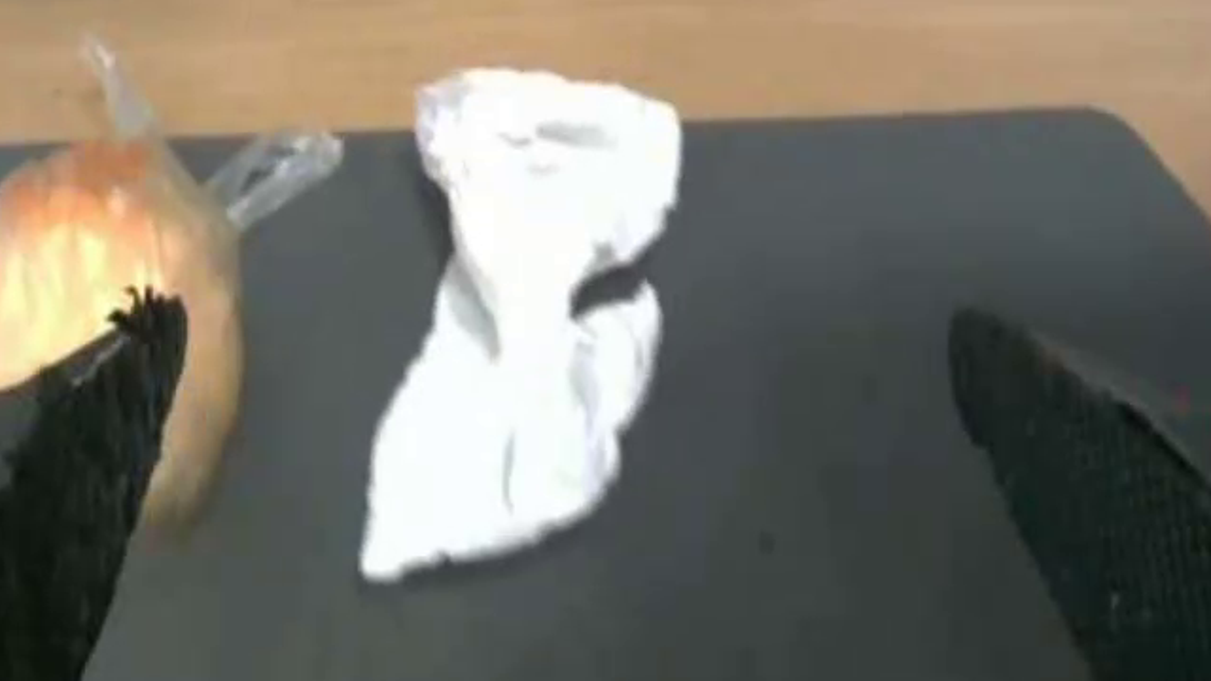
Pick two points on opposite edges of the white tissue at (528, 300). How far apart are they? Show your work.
True size ≈ 13.7 cm
Endpoints: (495, 555), (557, 77)
Apparent size = √((557 − 495)² + (555 − 77)²) = 482 px
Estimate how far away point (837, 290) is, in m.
0.286
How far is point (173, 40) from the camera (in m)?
0.425
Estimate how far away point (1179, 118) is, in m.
0.356
